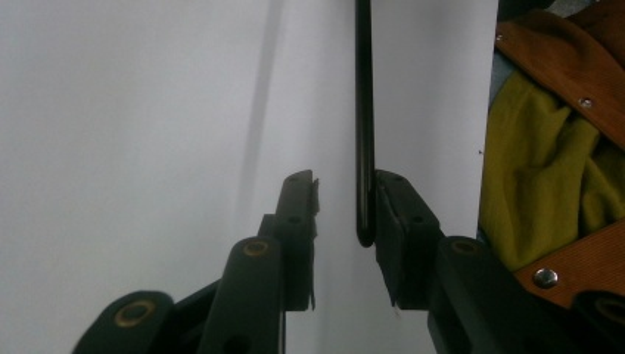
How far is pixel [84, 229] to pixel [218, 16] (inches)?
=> It comes to 4.8in.
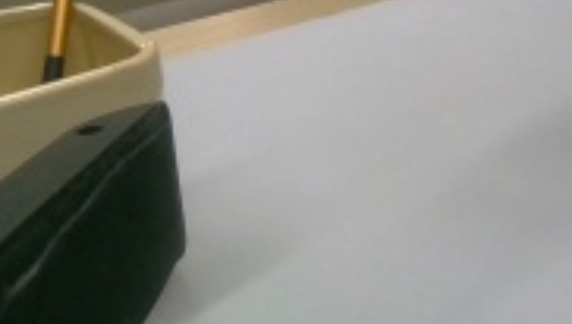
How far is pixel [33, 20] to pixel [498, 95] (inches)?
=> It comes to 11.6in.
